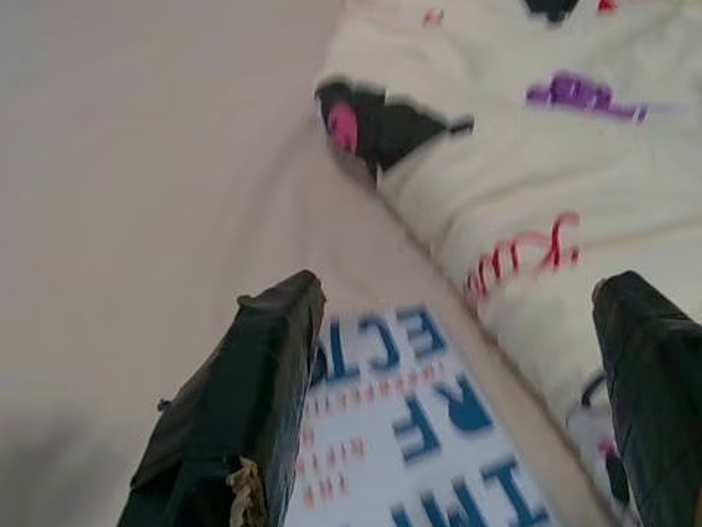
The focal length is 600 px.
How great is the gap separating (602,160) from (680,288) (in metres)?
0.099

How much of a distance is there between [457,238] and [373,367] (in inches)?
3.94

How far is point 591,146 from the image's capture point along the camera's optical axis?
36.8 cm

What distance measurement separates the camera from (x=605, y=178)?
1.154 ft

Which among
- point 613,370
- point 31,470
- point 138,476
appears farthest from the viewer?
point 31,470

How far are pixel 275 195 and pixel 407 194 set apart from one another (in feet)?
0.476

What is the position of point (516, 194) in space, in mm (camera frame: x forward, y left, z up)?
(363, -103, 43)

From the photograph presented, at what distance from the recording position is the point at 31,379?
1.470 feet

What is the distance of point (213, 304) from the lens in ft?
1.532

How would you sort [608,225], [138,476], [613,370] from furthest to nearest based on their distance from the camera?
[608,225]
[613,370]
[138,476]

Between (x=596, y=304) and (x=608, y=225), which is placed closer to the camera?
(x=596, y=304)

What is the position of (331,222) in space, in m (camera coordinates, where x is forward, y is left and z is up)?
(0.502, 0.016, 0.035)

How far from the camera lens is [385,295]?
0.447 metres

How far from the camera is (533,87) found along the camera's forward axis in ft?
1.662

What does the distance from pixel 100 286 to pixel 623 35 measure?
1.723 feet

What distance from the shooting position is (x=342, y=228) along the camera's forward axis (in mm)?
495

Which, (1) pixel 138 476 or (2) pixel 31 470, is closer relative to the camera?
(1) pixel 138 476

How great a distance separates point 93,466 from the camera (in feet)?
1.316

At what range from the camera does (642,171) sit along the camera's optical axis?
13.81 inches

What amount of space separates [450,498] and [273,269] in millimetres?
224

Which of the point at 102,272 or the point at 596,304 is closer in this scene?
the point at 596,304

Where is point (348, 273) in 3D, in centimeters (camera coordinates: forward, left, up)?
(46.5, 0.2, -0.7)

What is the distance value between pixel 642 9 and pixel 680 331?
0.619 meters
